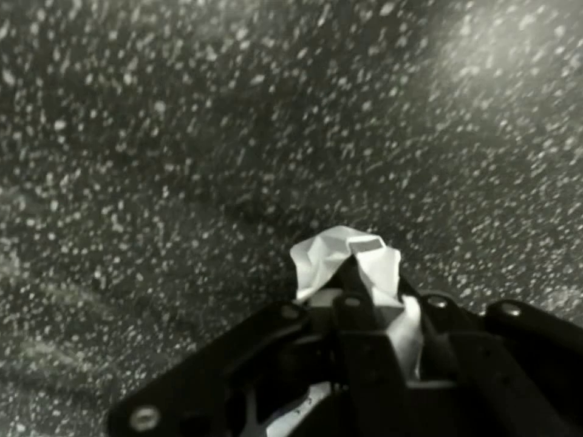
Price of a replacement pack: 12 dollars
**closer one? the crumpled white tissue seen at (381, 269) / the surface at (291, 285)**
The crumpled white tissue seen at (381, 269)

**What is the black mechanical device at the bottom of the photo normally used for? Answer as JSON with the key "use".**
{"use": "gripping and holding objects"}

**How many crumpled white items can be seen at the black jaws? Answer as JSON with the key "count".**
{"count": 1}

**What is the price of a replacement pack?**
12 dollars

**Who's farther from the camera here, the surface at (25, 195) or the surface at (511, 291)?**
The surface at (511, 291)

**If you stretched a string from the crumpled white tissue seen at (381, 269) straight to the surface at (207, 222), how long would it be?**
Approx. 66 millimeters

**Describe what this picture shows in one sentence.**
A black gripper with a crumpled white piece of paper or tissue at its jaws is seen over a dark surface covered in pale speckles.

